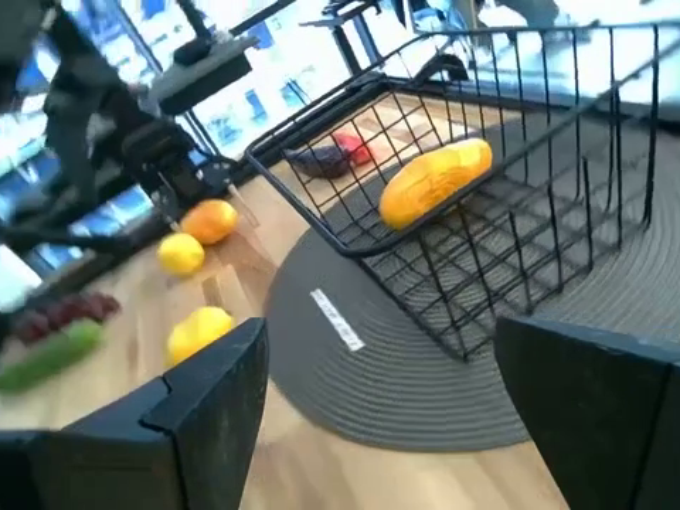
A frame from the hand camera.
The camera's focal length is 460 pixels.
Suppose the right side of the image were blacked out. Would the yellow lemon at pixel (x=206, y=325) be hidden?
no
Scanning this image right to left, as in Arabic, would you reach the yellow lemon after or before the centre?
after
